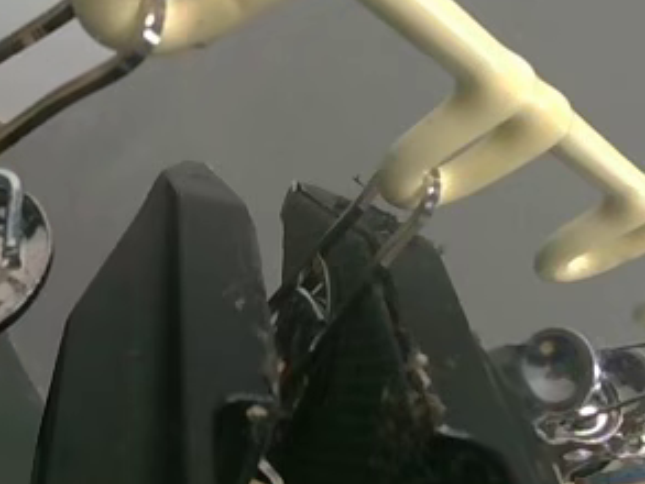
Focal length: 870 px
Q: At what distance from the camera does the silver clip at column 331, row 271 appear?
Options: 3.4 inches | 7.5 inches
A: 3.4 inches
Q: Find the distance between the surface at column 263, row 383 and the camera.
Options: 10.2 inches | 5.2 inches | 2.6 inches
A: 2.6 inches
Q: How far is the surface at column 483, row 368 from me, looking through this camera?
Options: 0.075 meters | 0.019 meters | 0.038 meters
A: 0.075 meters
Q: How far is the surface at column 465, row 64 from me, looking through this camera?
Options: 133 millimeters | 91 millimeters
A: 91 millimeters
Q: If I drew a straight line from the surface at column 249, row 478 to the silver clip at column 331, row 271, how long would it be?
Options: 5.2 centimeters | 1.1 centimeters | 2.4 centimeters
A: 2.4 centimeters
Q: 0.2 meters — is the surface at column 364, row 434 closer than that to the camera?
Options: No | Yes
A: Yes
